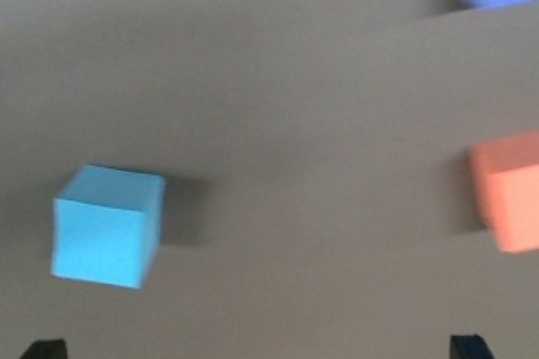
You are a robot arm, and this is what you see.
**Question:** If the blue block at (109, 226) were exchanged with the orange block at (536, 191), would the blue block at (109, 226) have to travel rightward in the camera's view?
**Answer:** yes

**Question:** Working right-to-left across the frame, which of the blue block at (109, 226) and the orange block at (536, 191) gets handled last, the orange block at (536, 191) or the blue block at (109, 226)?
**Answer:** the blue block

